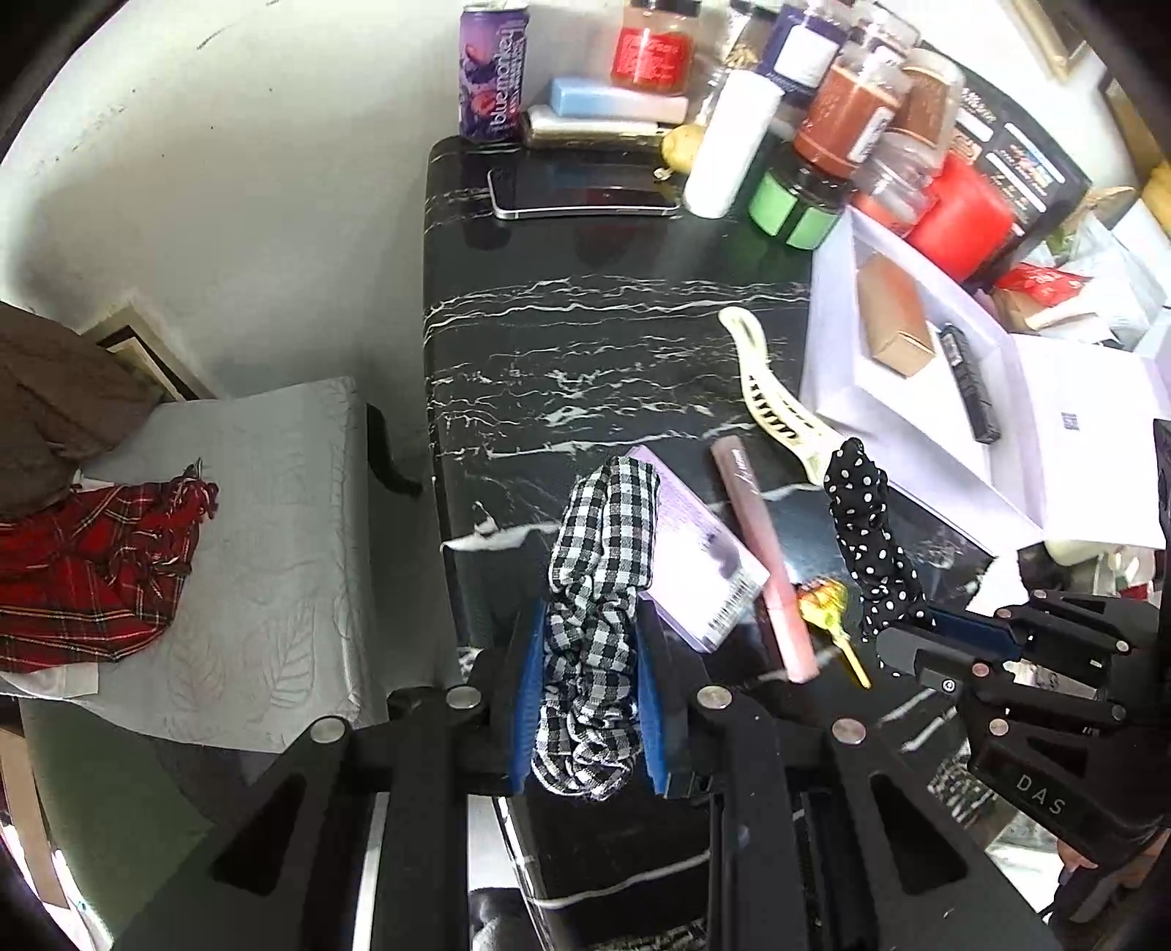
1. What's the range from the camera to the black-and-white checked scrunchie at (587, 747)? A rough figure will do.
0.10m
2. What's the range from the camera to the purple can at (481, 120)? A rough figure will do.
0.28m
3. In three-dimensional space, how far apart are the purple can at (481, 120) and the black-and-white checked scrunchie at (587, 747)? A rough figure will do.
0.44m
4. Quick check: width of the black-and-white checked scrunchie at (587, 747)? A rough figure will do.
0.02m
